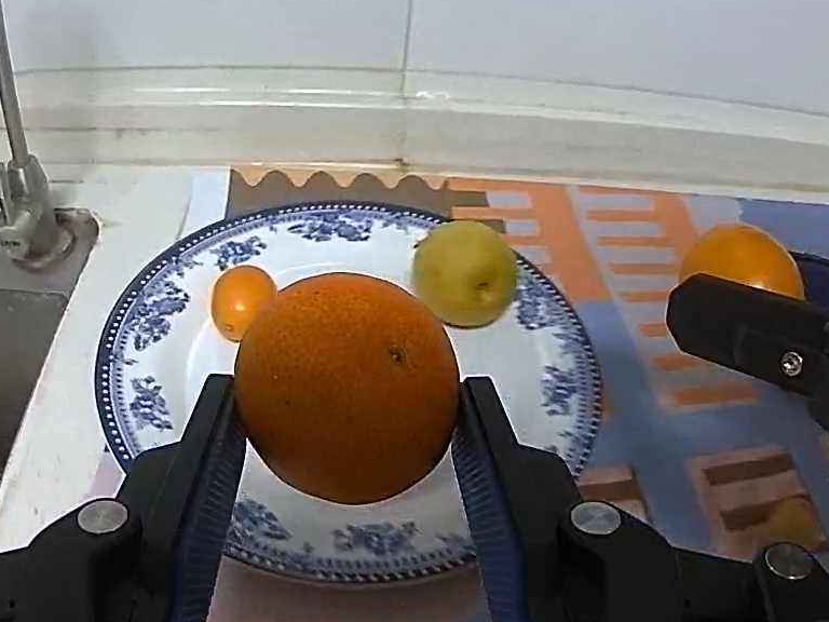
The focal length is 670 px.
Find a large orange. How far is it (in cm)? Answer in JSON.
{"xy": [345, 370], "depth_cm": 9.7}
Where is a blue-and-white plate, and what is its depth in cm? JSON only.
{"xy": [160, 347], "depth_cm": 28.6}
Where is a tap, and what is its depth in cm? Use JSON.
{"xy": [34, 239], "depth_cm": 35.7}
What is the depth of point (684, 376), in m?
0.29
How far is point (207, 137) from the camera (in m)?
0.42
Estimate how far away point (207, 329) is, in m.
0.30
